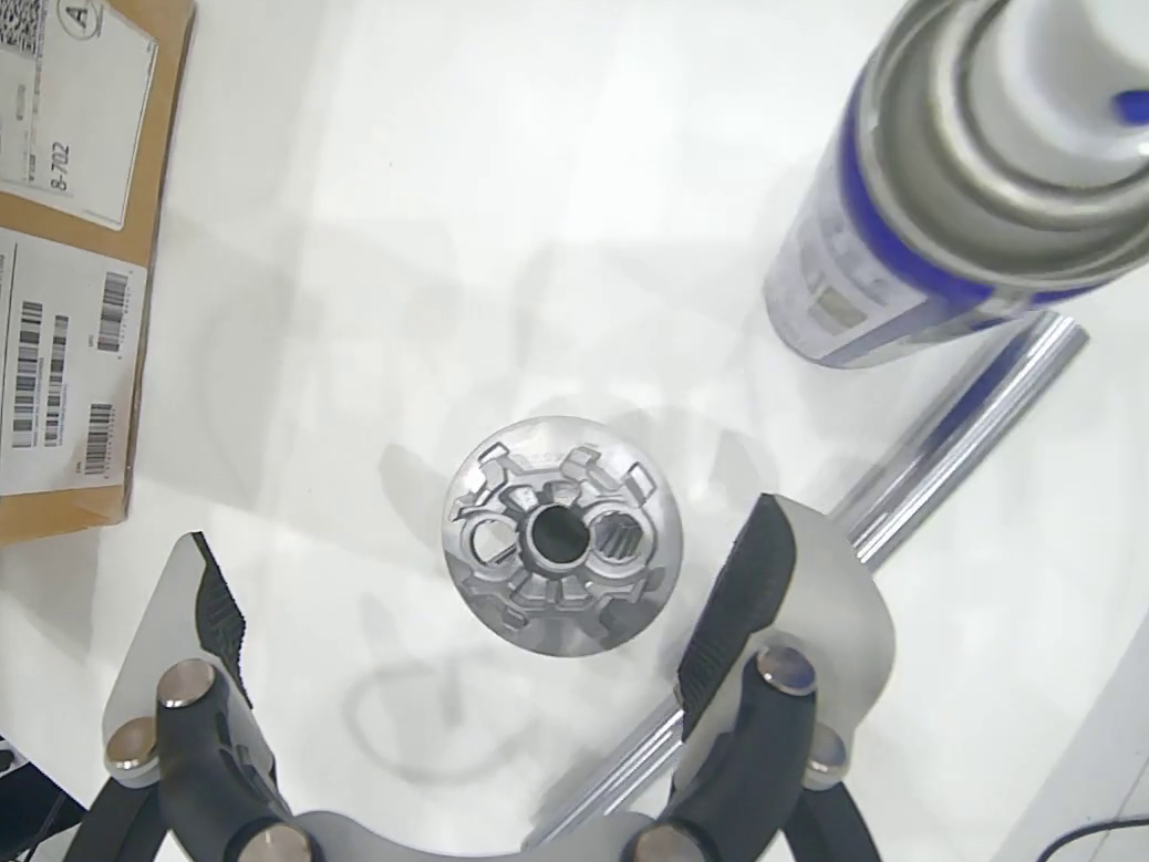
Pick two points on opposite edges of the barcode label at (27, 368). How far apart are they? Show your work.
True size ≈ 5.9 cm
Edges: (23, 449), (31, 301)
Size in pixels = √((31 − 23)² + (449 − 301)²) = 148 px
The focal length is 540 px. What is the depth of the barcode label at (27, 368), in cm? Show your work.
Distance from the camera = focal length × true size / size in pixels = 540 × 5.9 / 148 = 21.5 cm
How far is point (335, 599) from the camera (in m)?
0.229
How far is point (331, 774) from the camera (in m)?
0.245
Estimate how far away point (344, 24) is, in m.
0.188
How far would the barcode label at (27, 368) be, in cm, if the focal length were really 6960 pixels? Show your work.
Distance from the camera = focal length × true size / size in pixels = 6960 × 5.9 / 148 = 277.5 cm
